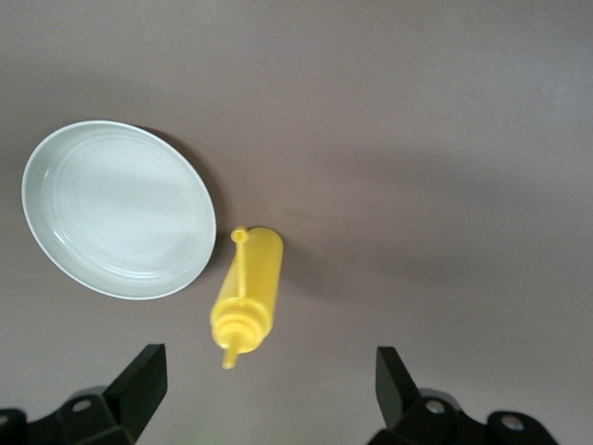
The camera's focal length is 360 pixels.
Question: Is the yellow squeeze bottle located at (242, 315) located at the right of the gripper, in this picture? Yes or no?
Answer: no

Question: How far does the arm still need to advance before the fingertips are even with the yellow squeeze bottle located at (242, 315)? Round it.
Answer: 10 centimetres

